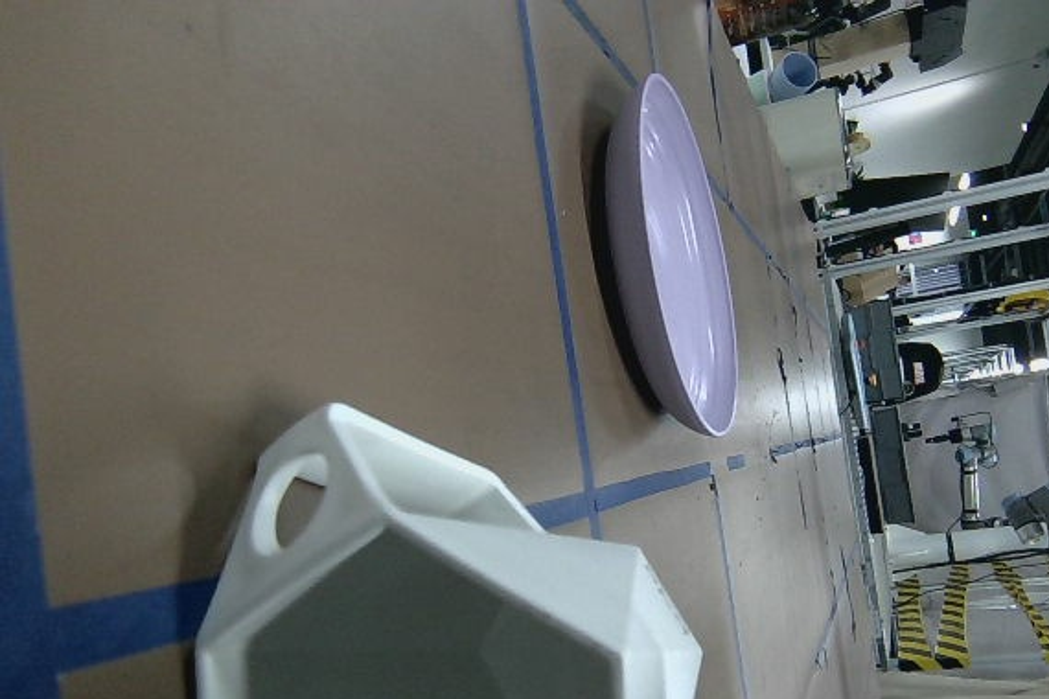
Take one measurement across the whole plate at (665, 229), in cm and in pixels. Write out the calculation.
Actual span ≈ 17.2 cm
Opposite edges: (635, 89), (704, 433)
Apparent span = √((704 - 635)² + (433 - 89)²) = 351 px
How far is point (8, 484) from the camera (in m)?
0.121
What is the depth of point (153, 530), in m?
0.144
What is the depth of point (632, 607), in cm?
15.0
